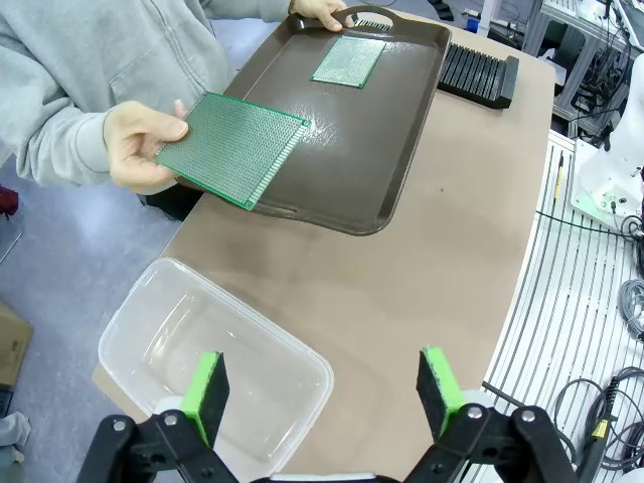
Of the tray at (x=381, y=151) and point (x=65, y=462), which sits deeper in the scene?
point (x=65, y=462)
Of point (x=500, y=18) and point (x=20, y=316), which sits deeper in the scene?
point (x=500, y=18)
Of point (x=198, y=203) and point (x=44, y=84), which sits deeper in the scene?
point (x=198, y=203)
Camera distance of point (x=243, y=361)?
0.542 metres
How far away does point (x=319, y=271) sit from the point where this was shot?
0.594 metres
